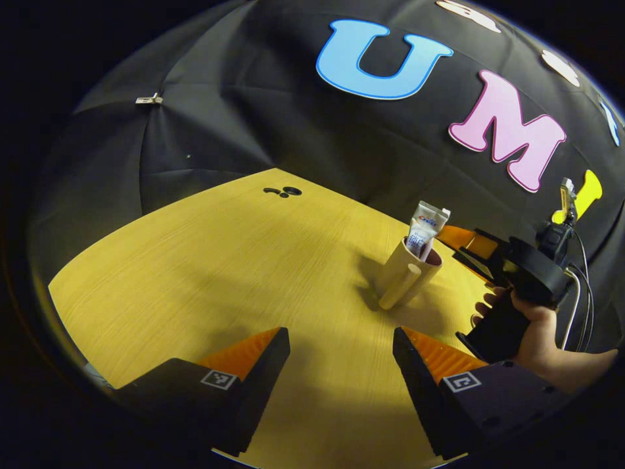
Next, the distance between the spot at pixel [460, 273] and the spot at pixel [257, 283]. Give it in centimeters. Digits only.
47.7
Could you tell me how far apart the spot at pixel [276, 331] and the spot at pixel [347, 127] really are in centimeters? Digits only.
55.1
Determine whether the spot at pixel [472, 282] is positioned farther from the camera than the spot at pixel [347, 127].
no
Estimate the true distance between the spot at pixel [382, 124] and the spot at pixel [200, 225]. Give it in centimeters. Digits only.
48.8
